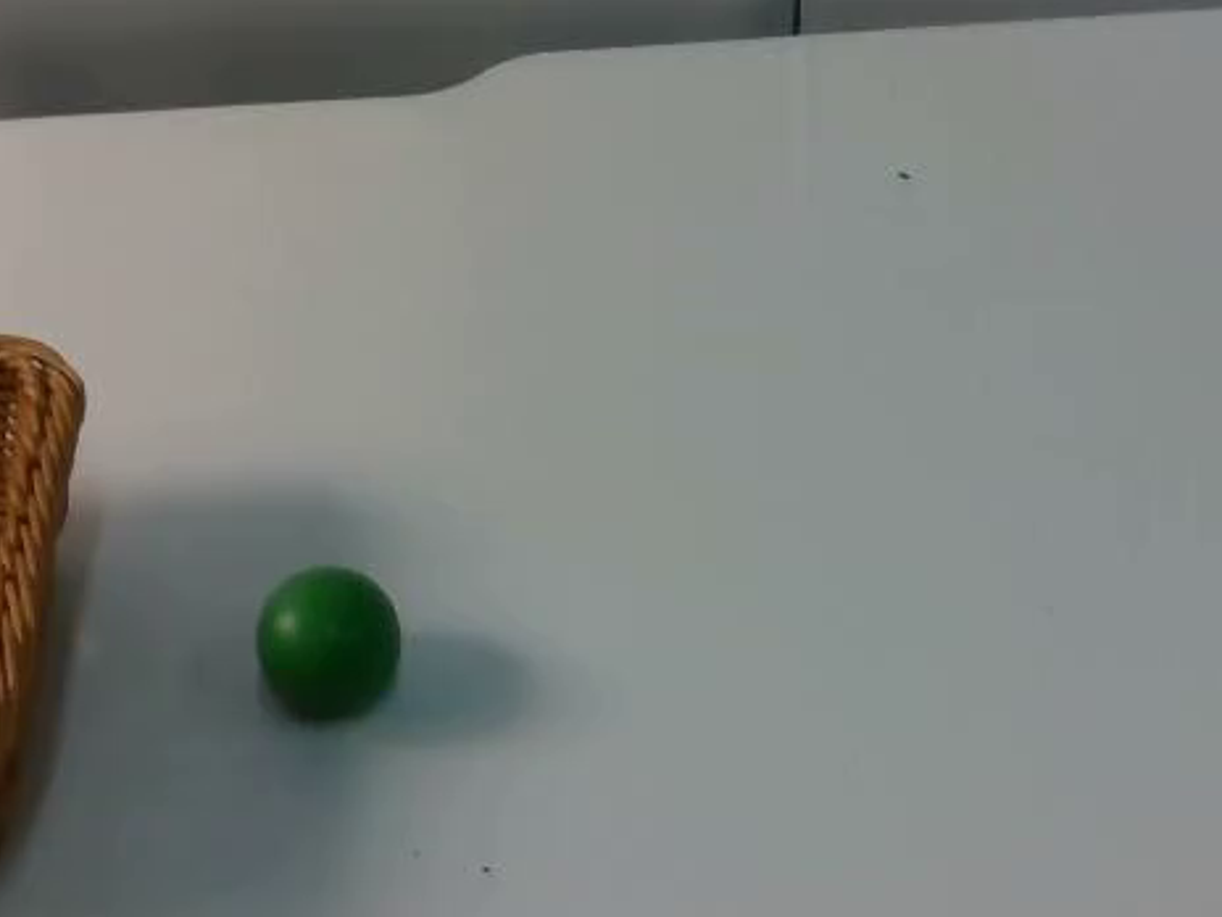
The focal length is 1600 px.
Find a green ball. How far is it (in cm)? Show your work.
Pixel: (330, 633)
Edge pixels: (327, 567), (327, 718)
Span in pixels = 718 - 567 = 151 px
Actual span: about 4.5 cm
Depth = focal length * actual span / span in pixels = 1600 * 4.5 / 151 = 47.7 cm
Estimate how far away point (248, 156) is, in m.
0.71
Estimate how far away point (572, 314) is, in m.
0.63
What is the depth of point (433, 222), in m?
0.67
